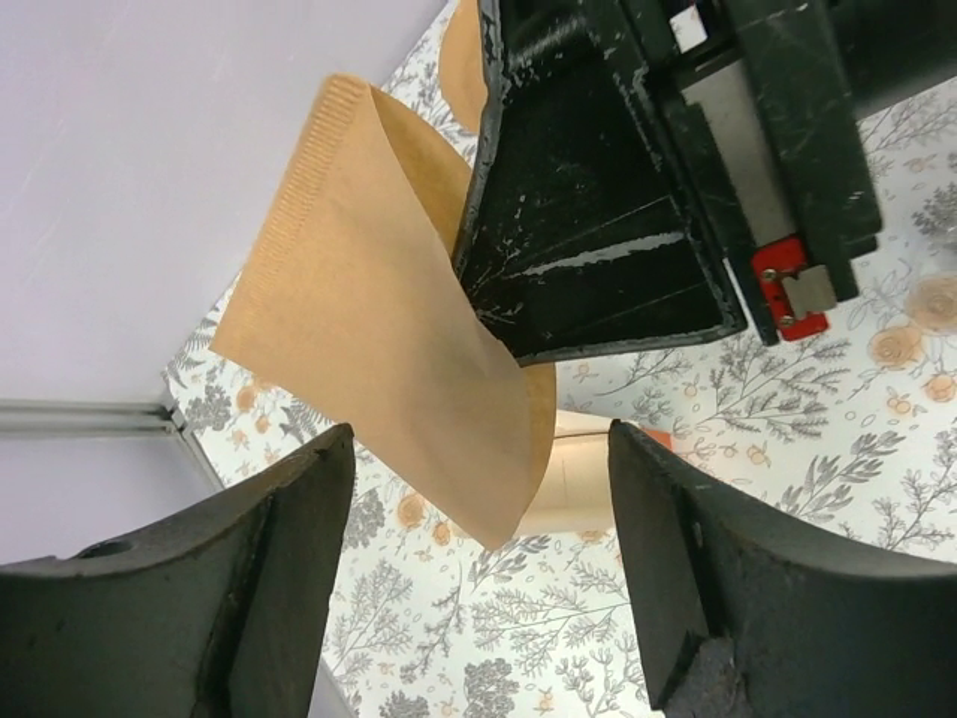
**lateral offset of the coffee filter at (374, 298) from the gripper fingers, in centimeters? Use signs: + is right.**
-2.6

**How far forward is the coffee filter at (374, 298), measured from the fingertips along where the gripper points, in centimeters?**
2.3

